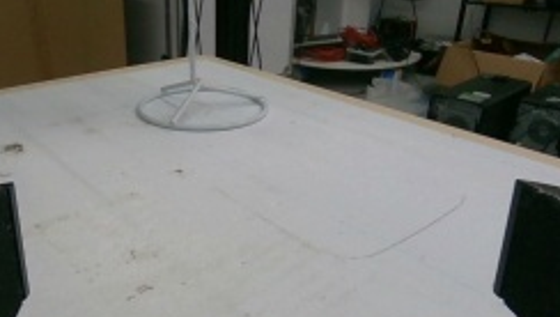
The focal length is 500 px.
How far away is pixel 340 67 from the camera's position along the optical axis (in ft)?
9.94

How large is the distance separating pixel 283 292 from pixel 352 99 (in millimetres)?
355

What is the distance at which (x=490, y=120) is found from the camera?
166.8 cm

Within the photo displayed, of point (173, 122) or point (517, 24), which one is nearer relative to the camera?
point (173, 122)

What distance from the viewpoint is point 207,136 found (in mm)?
460

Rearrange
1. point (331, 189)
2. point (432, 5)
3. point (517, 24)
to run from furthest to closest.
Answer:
point (432, 5), point (517, 24), point (331, 189)

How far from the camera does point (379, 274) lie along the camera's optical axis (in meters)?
0.28

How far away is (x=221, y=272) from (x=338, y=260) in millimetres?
68

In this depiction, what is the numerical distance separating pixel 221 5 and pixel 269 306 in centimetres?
131.6

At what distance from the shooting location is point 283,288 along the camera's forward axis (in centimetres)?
26.8

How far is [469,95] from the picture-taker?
1.67 meters

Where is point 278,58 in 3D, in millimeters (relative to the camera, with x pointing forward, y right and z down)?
(2720, -17, -531)

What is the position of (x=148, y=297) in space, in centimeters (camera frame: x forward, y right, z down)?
(25.0, -6.9, 7.2)

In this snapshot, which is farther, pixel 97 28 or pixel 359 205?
pixel 97 28

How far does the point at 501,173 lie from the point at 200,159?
0.24 metres

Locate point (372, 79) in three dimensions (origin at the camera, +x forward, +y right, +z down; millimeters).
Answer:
(3099, 535, -467)

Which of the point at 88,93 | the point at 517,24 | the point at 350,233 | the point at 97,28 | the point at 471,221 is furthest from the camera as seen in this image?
the point at 517,24

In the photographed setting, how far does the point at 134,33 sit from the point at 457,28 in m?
2.05

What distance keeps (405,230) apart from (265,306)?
4.69 inches

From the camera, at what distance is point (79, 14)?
180.4 cm

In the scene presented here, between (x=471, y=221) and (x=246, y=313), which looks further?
(x=471, y=221)

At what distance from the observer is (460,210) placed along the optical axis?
36.0 cm

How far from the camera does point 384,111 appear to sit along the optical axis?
0.55 metres
